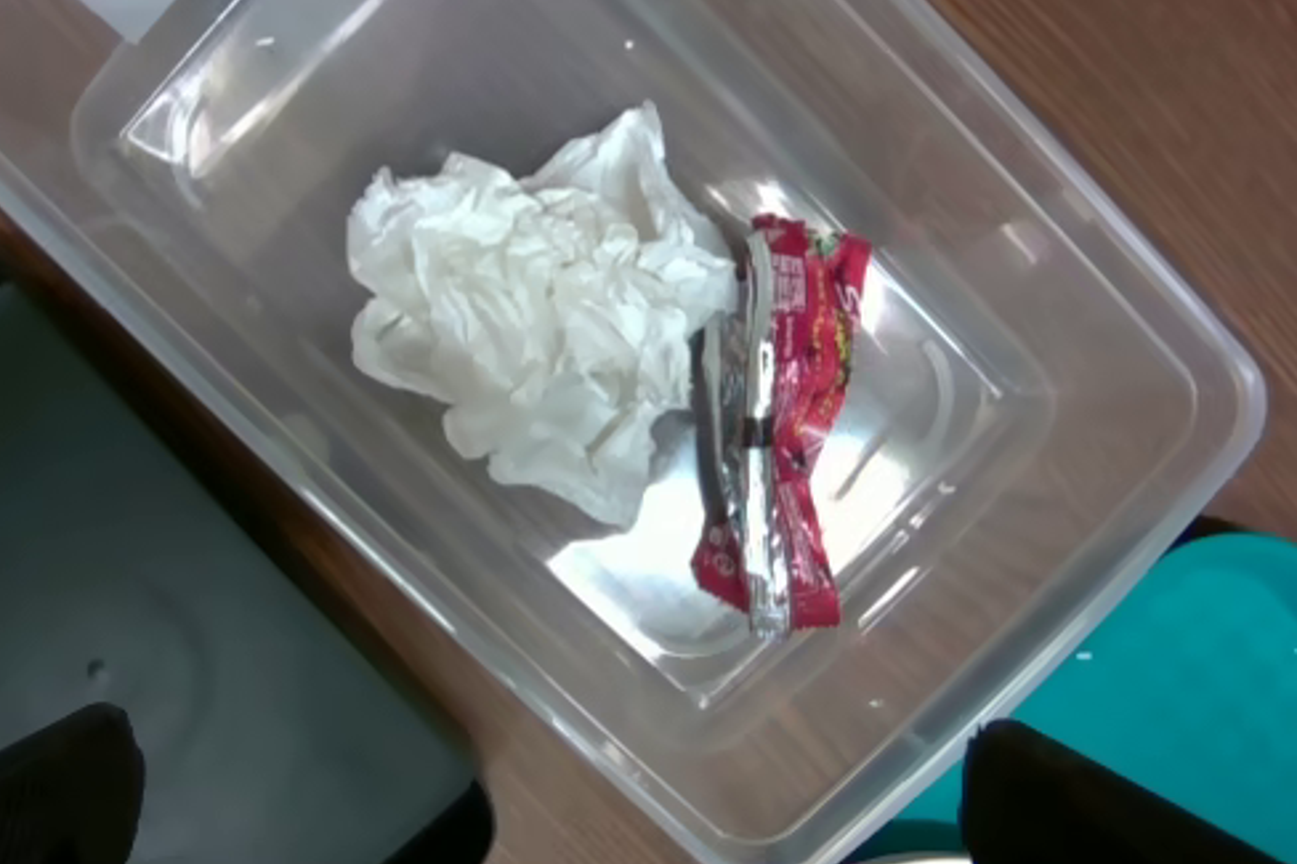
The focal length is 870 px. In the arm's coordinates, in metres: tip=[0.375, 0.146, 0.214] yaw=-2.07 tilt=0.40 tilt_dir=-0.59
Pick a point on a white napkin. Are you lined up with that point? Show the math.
White napkin: pixel (548, 277)
Spot straight below the gripper: (533, 507)
Offset right in the picture: about 0.004 m
Offset up in the picture: about 0.075 m
Picture right, in the arm's axes = (cos(yaw), sin(yaw)) = (cos(-2.07), sin(-2.07)) = (-0.479, -0.878)
Picture up, in the arm's axes = (-sin(yaw), cos(yaw)) = (0.878, -0.479)
Move = offset right * picture right + offset up * picture up = 0.004 * (-0.479, -0.878) + 0.075 * (0.878, -0.479) = (0.064, -0.039) m
New position = tip + move = (0.375, 0.146) + (0.064, -0.039) = (0.439, 0.107) m
Distance to move = sqrt(0.064^2 + (-0.039)^2) = 0.075 m
Lined up (within 0.02 m)? 0.075 >= 0.02, so no
